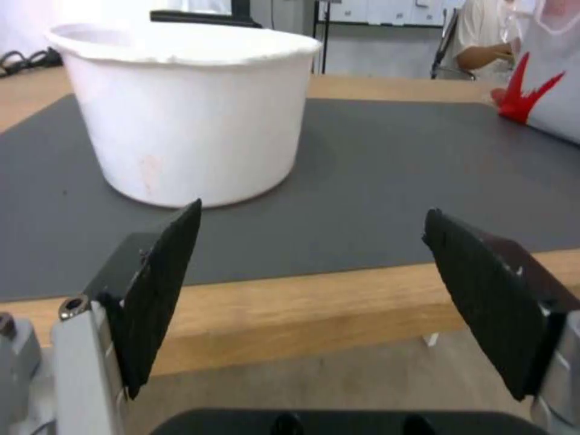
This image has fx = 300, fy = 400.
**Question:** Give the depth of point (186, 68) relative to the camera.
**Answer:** 19.5 cm

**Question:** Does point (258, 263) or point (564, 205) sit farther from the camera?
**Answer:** point (564, 205)

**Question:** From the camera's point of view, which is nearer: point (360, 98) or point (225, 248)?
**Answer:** point (225, 248)

